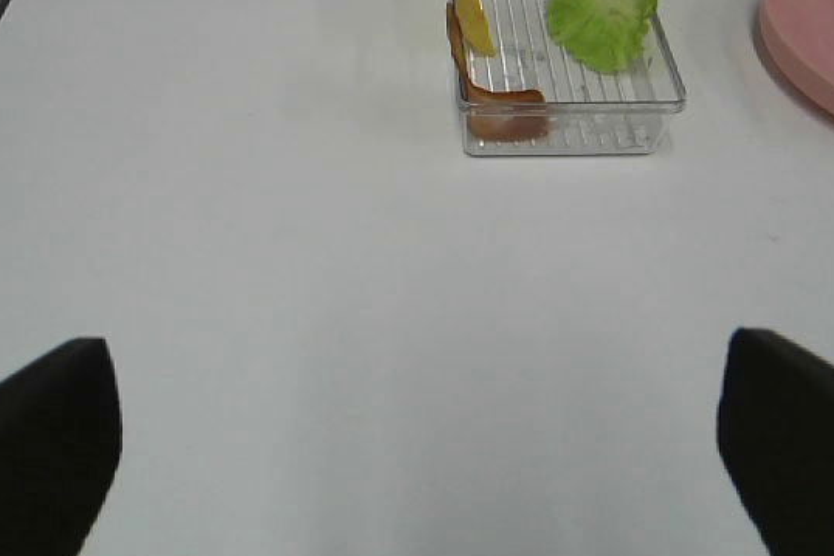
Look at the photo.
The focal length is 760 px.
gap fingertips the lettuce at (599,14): 436mm
